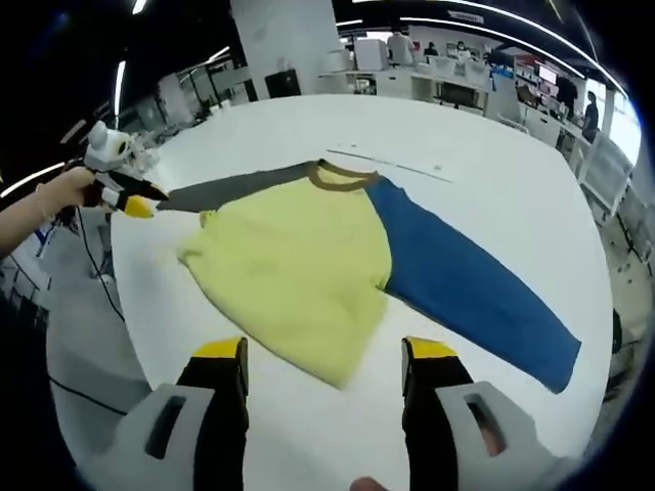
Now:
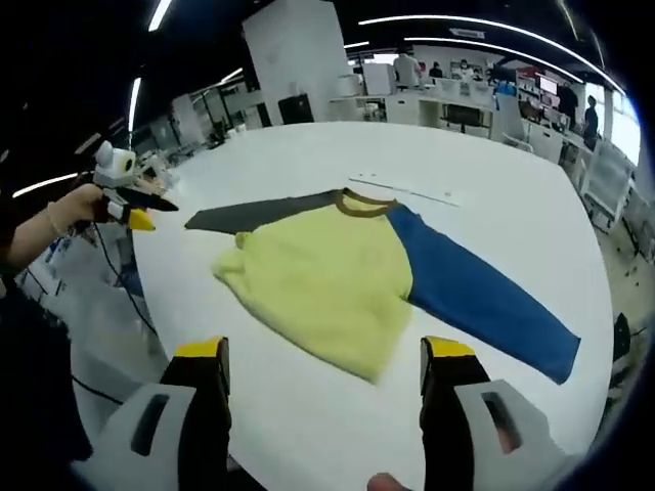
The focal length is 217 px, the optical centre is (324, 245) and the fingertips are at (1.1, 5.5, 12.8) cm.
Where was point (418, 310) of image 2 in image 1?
[396, 302]
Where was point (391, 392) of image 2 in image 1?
[361, 400]
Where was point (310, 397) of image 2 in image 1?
[271, 400]
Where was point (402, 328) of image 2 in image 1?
[376, 325]
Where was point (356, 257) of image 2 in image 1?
[327, 237]
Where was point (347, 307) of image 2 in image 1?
[313, 297]
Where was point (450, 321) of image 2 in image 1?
[433, 316]
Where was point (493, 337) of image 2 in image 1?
[483, 337]
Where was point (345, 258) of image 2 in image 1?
[314, 238]
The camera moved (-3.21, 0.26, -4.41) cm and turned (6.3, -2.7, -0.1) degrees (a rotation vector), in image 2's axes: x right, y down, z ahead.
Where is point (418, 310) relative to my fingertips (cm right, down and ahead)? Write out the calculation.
In image 1: (396, 302)
Lens distortion: too large to triangulate
Depth by eye ~ 25.6 cm
Right of the camera ~ 12.4 cm
Down from the camera ~ 8.5 cm
From the fingertips = (right, down, depth) - fingertips = (12.4, 8.5, 25.6) - (1.1, 5.5, 12.8) = (11.3, 3.0, 12.8) cm
Would closing now pinch that exact spot? no
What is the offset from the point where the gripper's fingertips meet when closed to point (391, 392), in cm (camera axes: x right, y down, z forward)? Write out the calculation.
In image 1: (361, 400)
Lens distortion: noticeable, but triangulation still works here
With the camera's turn undone = (361, 400) rotated by (-6.3, 2.7, 0.1) degrees = (375, 441)
Shift in y = 441 - 392 = 49 px
Pixels from centre = 441 - 245 = 196 px
Depth = (focal length * move down - pixels from centre * move ahead) / shift = (217 * 0.26 - 196 * (-4.41)) / 49 = (56.42 - (-864.36)) / 49 = 920.78 / 49 = 18.8 cm
Right of the camera ~ 7.3 cm
Down from the camera ~ 16.0 cm
From the fingertips = (right, down, depth) - fingertips = (7.3, 16.0, 18.8) - (1.1, 5.5, 12.8) = (6.2, 10.5, 6.0) cm
Would closing now pinch that exact spot? no
